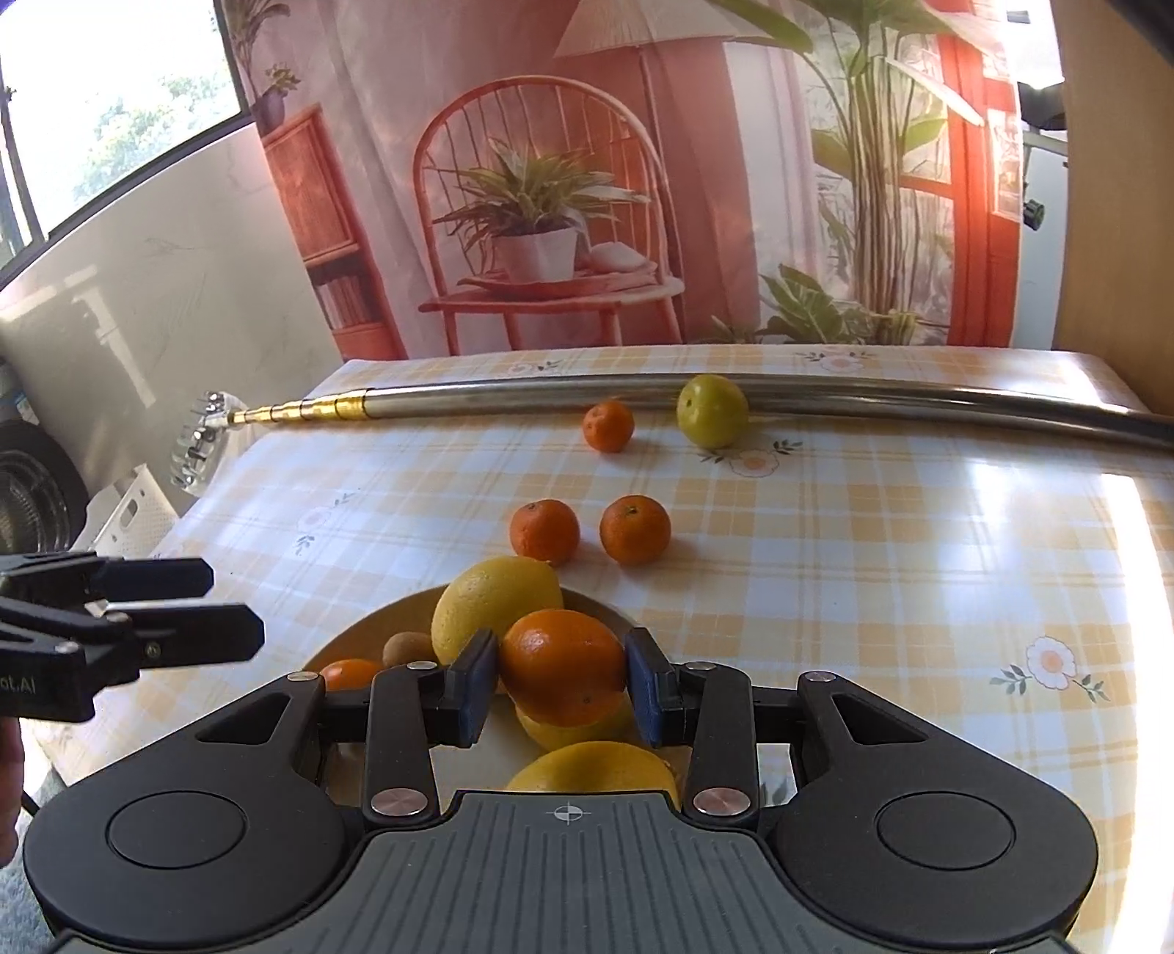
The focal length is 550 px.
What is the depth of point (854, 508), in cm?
28.1
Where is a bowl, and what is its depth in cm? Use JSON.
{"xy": [367, 624], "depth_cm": 26.0}
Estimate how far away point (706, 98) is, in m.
0.53
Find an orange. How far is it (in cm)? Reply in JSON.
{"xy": [563, 665], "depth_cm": 12.3}
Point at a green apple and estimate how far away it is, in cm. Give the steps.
Position in the image: (712, 409)
Edge pixels: (684, 384), (739, 439)
Size in pixels = √((739 - 684)² + (439 - 384)²) = 78 px
True size ≈ 5.0 cm
Distance from the camera = focal length · true size / size in pixels = 550 · 5.0 / 78 = 35.3 cm
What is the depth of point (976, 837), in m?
0.04
